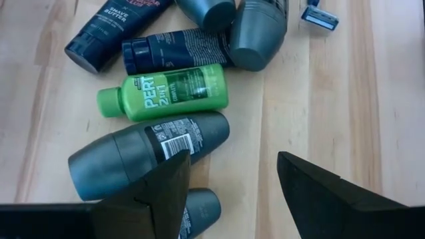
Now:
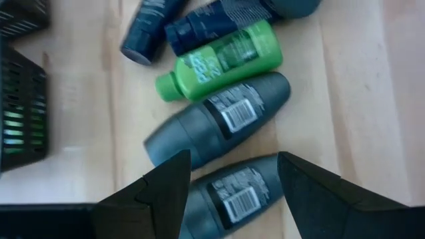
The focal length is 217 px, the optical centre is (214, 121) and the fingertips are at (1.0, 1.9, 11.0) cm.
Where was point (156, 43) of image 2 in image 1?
[108, 54]
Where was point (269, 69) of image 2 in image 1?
[214, 109]
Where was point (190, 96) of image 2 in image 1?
[132, 117]
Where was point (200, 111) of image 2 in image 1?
[139, 136]
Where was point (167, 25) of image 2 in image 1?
[125, 41]
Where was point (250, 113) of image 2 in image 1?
[188, 148]
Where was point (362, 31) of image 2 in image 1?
[294, 94]
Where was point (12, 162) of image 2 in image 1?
out of view
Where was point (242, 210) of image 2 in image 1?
out of view
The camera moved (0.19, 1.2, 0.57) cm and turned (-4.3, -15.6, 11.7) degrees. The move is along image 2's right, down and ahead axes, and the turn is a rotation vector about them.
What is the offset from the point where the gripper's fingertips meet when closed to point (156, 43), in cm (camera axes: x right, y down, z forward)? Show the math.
Match in image 1: (108, 54)
Lens distortion: small
With the camera's turn undone = (108, 54) rotated by (4.3, 15.6, -11.7) degrees = (161, 59)
Parallax in y = 59 - 43 = 16 px
Pixels from centre = 59 - 121 = -62 px
Depth = (focal length * move down - pixels from centre * move ahead) / parallax = (217 * 1.2 - (-62) * 0.57) / 16 = (260.4 - (-35.34)) / 16 = 295.74 / 16 = 18.5 cm
Right of the camera = (x - centre x) * depth / focal length = (156 - 214) * 18.5 / 217 = -4.9 cm
Down from the camera = (y - centre y) * depth / focal length = (43 - 121) * 18.5 / 217 = -6.6 cm
From the fingertips = (right, down, depth) - fingertips = (-4.9, -6.6, 18.5) - (1.0, 1.9, 11.0) = (-5.9, -8.5, 7.5) cm
Between the fingers? no
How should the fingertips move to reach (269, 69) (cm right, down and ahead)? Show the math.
Match in image 1: (214, 109)
Lens distortion: small
With the camera's turn undone = (214, 109) rotated by (4.3, 15.6, -11.7) degrees = (270, 86)
Parallax in y = 86 - 69 = 17 px
Pixels from centre = 86 - 121 = -35 px
Depth = (focal length * move down - pixels from centre * move ahead) / parallax = (217 * 1.2 - (-35) * 0.57) / 17 = (260.4 - (-19.95)) / 17 = 280.35 / 17 = 16.5 cm
Right of the camera = (x - centre x) * depth / focal length = (269 - 214) * 16.5 / 217 = 4.2 cm
Down from the camera = (y - centre y) * depth / focal length = (69 - 121) * 16.5 / 217 = -4.0 cm
From the fingertips = (right, down, depth) - fingertips = (4.2, -4.0, 16.5) - (1.0, 1.9, 11.0) = (3.2, -5.9, 5.5) cm
Between the fingers? no
